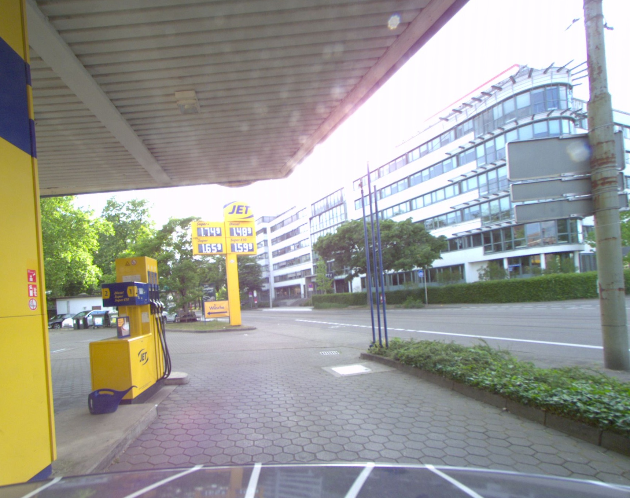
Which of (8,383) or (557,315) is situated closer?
(8,383)

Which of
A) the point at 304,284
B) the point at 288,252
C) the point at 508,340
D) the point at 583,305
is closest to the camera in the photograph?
the point at 508,340

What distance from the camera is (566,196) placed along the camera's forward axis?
23.9 ft

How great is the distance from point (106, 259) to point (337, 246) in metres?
42.2

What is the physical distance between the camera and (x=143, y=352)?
4.67 metres

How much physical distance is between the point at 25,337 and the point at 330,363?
7.28 meters

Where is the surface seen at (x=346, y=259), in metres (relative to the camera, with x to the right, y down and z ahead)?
(3.05, 1.17, 36.34)

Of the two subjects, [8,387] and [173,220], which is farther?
[173,220]

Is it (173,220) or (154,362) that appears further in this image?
(173,220)

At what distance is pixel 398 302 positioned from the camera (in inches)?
1497

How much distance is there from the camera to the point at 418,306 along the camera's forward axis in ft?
101

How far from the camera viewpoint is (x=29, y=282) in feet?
7.45

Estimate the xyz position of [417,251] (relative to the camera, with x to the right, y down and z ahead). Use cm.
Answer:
(878, 43, 3186)

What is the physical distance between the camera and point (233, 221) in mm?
20707

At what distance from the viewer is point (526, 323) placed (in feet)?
52.4

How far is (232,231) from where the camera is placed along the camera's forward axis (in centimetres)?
2070

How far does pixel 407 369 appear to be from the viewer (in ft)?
21.7

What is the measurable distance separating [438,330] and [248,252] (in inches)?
459

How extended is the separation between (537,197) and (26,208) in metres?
8.02

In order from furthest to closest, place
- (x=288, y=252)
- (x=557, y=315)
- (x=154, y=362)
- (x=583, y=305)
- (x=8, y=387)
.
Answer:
(x=288, y=252) > (x=583, y=305) > (x=557, y=315) > (x=154, y=362) > (x=8, y=387)

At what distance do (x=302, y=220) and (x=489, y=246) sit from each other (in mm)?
37439

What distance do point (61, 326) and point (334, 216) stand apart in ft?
149

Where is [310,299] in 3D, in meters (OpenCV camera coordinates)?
(-1.02, 8.30, 55.00)
